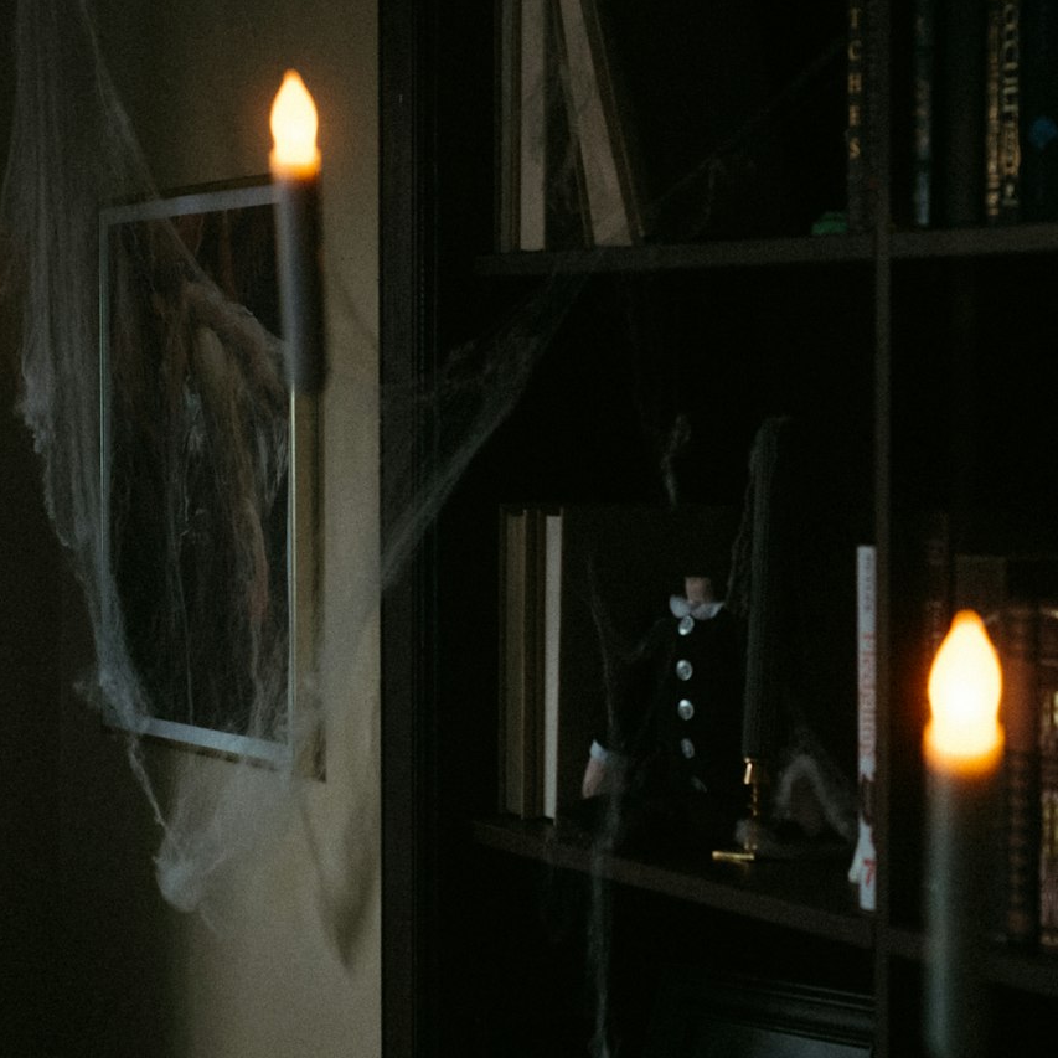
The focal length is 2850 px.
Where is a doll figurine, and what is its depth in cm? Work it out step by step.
Position in the image: (674, 727)
Endpoints: (659, 845), (696, 574)
Span in pixels = sqrt((696 - 659)^2 + (845 - 574)^2) = 274 px
Real span: about 18.8 cm
Distance from the camera = focal length * real span / span in pixels = 2850 * 18.8 / 274 = 195.5 cm
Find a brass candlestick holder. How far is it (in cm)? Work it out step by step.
Position in the image: (752, 820)
Endpoints: (742, 863), (758, 759)
Span in pixels = sqrt((758 - 742)^2 + (863 - 759)^2) = 105 px
Real span: about 7.0 cm
Distance from the camera = focal length * real span / span in pixels = 2850 * 7.0 / 105 = 190.0 cm
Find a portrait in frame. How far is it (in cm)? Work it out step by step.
Position in the image: (207, 480)
Endpoints: (184, 191), (231, 754)
Span in pixels = sqrt((231 - 184)^2 + (754 - 191)^2) = 565 px
Real span: about 46.6 cm
Distance from the camera = focal length * real span / span in pixels = 2850 * 46.6 / 565 = 235.1 cm
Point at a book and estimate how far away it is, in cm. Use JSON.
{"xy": [948, 5], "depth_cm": 168.5}
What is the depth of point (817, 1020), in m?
1.984
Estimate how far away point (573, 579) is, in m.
1.989
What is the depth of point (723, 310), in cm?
210.9
